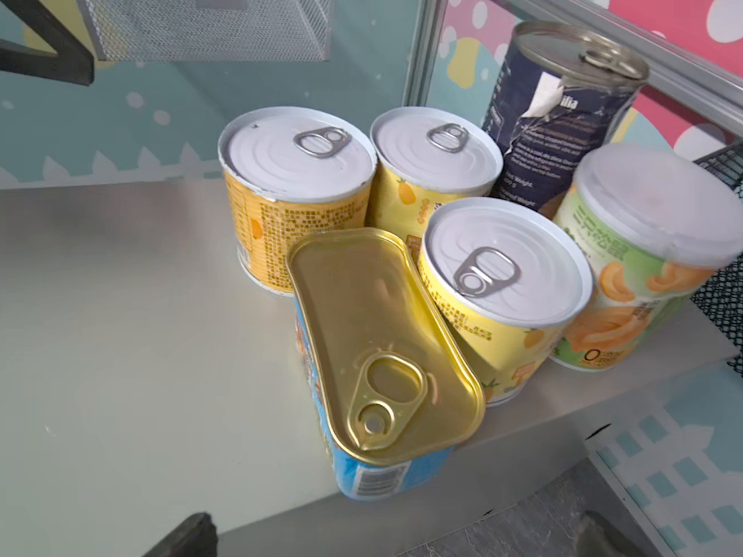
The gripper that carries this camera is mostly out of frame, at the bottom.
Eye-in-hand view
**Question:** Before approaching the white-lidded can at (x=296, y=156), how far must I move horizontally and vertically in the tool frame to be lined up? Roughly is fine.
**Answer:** Left 2 in; up 3 in.

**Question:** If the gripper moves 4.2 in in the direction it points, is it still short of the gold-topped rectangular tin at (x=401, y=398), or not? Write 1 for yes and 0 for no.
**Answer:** 0

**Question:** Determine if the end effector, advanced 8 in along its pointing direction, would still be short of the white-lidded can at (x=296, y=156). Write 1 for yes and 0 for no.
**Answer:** 0

